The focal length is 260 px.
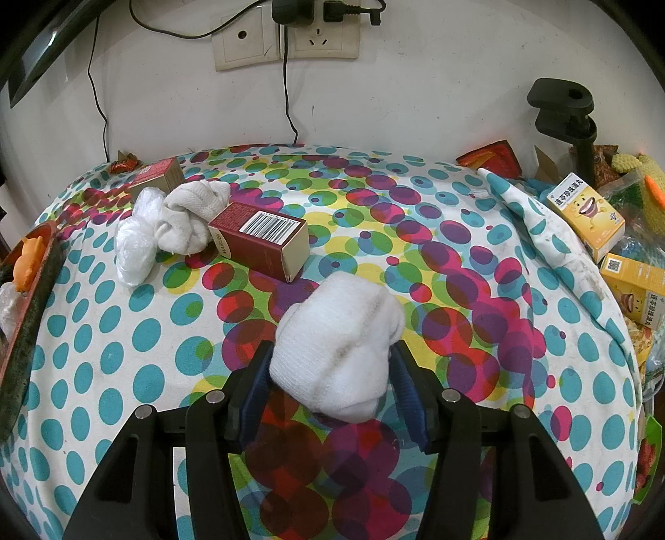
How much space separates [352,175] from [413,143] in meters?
0.107

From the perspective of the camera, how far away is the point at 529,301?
0.124 metres

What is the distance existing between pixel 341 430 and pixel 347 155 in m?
0.269

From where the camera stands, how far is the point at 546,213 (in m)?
0.157

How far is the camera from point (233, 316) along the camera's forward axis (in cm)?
14.1

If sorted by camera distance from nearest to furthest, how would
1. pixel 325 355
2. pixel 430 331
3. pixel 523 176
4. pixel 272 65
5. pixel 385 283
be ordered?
pixel 325 355
pixel 430 331
pixel 385 283
pixel 272 65
pixel 523 176

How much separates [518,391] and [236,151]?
0.363 m

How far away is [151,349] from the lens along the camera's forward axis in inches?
4.89

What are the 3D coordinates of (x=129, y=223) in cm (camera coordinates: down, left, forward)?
(-4.3, 14.9, 14.1)

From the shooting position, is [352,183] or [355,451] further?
[352,183]

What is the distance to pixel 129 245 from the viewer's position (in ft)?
0.443

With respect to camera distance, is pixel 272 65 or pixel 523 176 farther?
pixel 523 176

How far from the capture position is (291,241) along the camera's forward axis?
0.457 ft

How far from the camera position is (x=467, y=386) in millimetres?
112

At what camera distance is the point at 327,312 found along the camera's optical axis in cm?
9.2

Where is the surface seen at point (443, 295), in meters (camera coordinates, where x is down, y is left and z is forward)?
(0.009, -0.069, 0.148)

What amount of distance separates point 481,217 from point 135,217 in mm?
288

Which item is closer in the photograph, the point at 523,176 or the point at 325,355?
the point at 325,355

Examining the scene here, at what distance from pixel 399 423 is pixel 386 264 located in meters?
0.099

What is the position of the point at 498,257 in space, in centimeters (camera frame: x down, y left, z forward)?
(-1.8, -12.4, 16.1)

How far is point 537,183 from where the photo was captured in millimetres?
229

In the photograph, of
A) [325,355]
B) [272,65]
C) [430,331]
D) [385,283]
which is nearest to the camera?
[325,355]
